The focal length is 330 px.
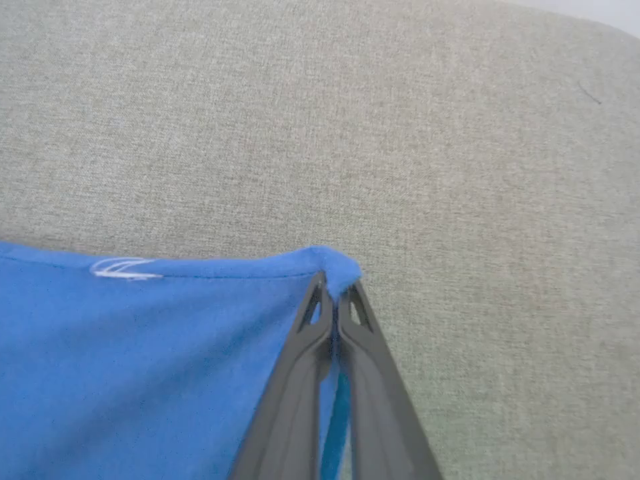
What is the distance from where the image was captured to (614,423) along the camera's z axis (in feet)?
0.460

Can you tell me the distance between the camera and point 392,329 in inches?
5.60

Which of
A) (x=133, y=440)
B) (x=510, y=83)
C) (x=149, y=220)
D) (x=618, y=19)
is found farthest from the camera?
(x=618, y=19)

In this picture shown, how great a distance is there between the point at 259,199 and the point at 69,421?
114mm

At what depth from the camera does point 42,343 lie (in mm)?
128

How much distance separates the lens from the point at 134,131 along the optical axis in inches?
6.50

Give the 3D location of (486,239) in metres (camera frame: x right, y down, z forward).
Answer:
(0.083, 0.000, 0.160)

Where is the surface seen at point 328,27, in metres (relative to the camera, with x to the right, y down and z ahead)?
(0.005, -0.134, 0.204)

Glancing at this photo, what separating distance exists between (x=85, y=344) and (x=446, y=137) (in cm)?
19.5

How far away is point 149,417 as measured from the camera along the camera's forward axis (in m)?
0.124

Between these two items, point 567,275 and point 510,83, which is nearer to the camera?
point 567,275

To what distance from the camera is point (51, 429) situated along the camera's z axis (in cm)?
12.3

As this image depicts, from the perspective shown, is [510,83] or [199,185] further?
[510,83]

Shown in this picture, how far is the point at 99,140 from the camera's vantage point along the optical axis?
162 mm

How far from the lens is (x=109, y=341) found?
0.430 feet

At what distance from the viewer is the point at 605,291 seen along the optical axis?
0.158 m

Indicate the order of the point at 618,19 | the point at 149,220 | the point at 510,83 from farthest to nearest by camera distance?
the point at 618,19 → the point at 510,83 → the point at 149,220

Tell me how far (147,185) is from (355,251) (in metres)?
0.101

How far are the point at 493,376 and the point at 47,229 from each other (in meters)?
0.205

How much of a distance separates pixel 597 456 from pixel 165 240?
214mm

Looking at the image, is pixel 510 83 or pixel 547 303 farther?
pixel 510 83

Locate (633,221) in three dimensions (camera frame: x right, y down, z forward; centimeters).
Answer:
(17.7, -1.1, 17.4)

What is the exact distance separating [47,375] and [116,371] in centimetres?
2.5
